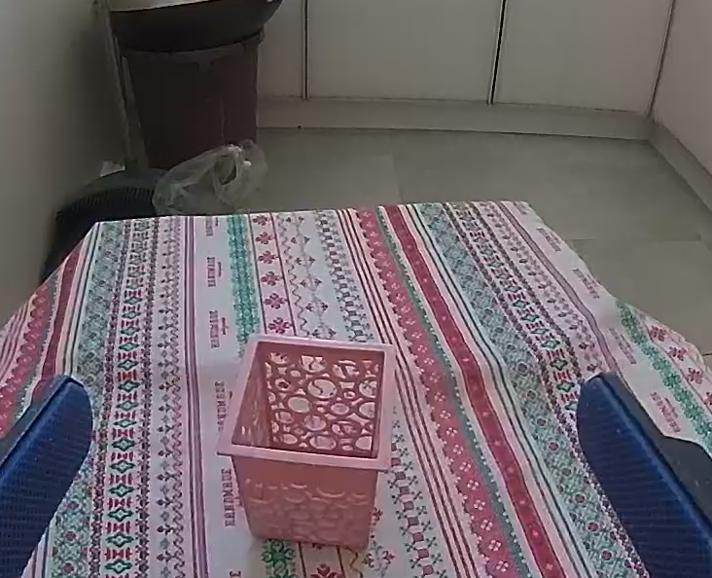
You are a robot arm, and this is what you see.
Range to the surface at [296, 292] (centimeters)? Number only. 48.0
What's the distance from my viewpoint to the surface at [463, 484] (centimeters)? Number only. 35.7
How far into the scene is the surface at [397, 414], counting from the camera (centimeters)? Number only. 40.0
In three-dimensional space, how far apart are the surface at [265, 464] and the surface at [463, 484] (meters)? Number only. 0.145
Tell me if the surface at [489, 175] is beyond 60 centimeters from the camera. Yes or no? Yes
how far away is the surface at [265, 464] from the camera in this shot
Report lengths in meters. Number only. 0.269
